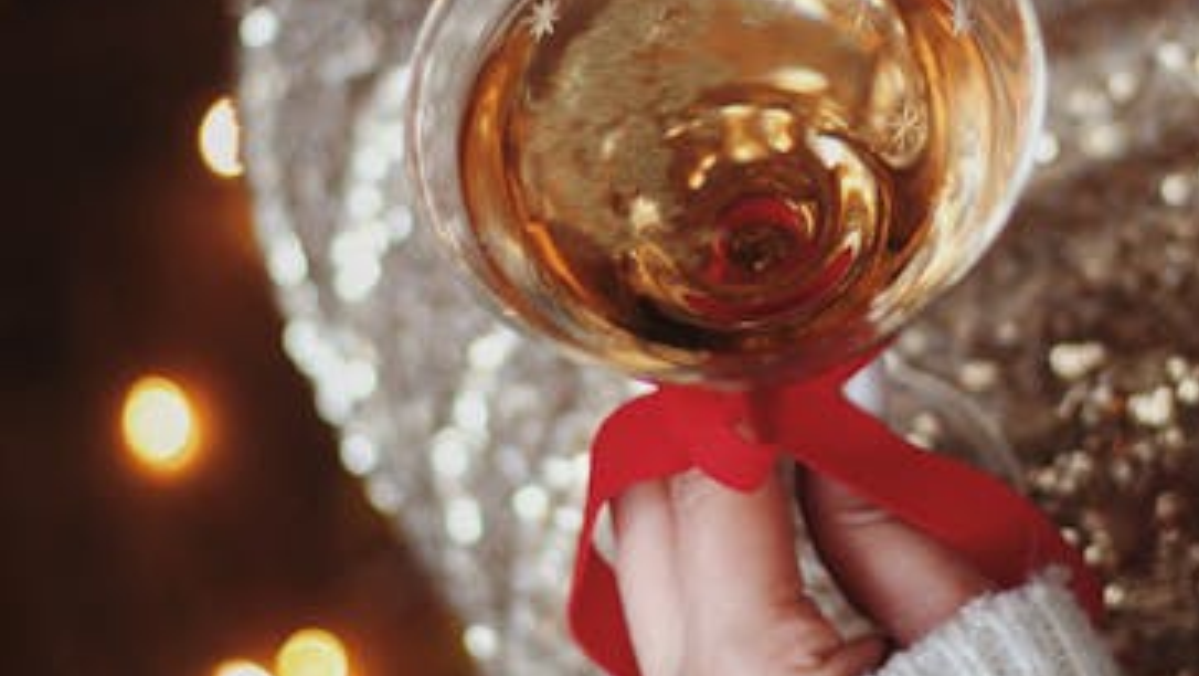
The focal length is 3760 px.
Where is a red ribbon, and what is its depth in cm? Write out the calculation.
Pixel: (823, 449)
Endpoints: (591, 482), (1068, 541)
Size in the image = √((1068 - 591)² + (541 - 482)²) = 481 px
Physical size ≈ 7.9 cm
Distance from the camera = focal length · physical size / size in the image = 3760 · 7.9 / 481 = 61.8 cm
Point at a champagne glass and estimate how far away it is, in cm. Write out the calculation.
Pixel: (727, 104)
Endpoints: (415, 164), (1038, 44)
Size in the image = √((1038 - 415)² + (164 - 44)²) = 634 px
Physical size ≈ 10.9 cm
Distance from the camera = focal length · physical size / size in the image = 3760 · 10.9 / 634 = 64.6 cm
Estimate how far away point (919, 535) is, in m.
0.64
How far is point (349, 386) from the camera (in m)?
0.73
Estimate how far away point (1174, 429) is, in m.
0.68
